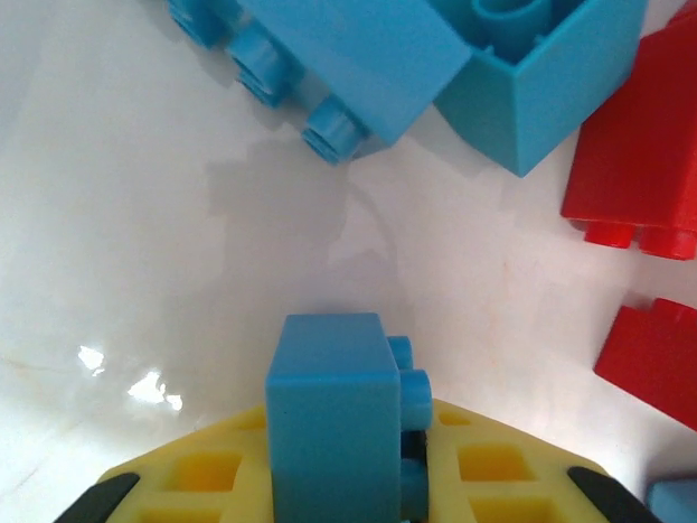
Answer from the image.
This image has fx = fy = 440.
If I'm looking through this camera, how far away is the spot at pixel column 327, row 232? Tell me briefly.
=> From the lens, the spot at pixel column 327, row 232 is about 0.098 meters away.
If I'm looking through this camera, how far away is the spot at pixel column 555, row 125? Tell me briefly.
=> From the lens, the spot at pixel column 555, row 125 is about 0.084 meters away.
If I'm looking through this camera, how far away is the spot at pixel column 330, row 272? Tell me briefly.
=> From the lens, the spot at pixel column 330, row 272 is about 0.100 meters away.
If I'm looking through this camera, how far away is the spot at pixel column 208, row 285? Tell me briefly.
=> From the lens, the spot at pixel column 208, row 285 is about 0.096 meters away.
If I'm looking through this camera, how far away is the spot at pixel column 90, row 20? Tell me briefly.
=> From the lens, the spot at pixel column 90, row 20 is about 0.084 meters away.
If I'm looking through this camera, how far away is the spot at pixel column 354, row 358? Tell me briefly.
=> From the lens, the spot at pixel column 354, row 358 is about 0.069 meters away.
